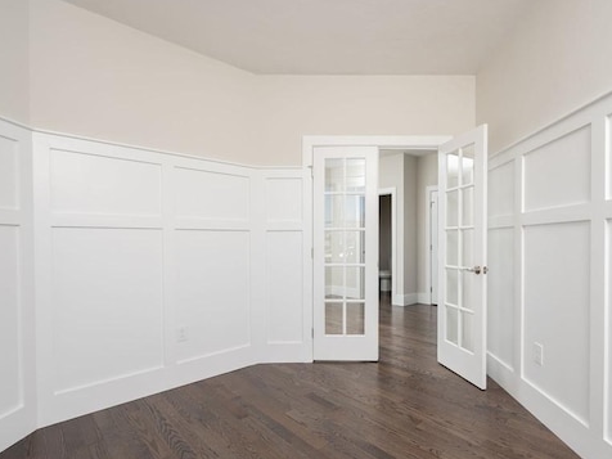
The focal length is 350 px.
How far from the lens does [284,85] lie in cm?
328

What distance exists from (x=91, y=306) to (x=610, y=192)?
3.02 metres

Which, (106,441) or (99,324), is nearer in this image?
(106,441)

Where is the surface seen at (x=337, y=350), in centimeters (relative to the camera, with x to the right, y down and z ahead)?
(30, 112, 314)

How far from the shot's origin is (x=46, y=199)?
2.28 m

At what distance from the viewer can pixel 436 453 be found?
1.71m

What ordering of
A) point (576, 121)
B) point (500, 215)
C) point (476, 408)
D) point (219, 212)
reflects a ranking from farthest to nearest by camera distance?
point (219, 212) > point (500, 215) > point (476, 408) > point (576, 121)

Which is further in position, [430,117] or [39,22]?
[430,117]

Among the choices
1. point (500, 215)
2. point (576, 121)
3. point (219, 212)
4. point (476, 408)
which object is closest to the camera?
point (576, 121)

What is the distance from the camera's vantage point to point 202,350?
2871 mm

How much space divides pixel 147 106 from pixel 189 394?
2.14m

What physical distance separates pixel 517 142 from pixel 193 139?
2439 millimetres

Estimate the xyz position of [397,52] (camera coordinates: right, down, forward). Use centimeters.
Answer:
(76, -144, 280)

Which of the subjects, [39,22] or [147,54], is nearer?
[39,22]

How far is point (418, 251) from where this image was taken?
20.2 ft

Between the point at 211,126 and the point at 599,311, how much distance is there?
9.54ft

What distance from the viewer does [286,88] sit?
328cm

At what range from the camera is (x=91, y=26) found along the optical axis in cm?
248

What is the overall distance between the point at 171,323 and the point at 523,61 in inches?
125

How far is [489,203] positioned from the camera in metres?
2.78

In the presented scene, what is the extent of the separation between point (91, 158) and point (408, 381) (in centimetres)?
277

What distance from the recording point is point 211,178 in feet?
9.75

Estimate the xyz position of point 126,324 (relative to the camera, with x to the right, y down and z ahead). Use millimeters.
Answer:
(-1242, 672, 2525)
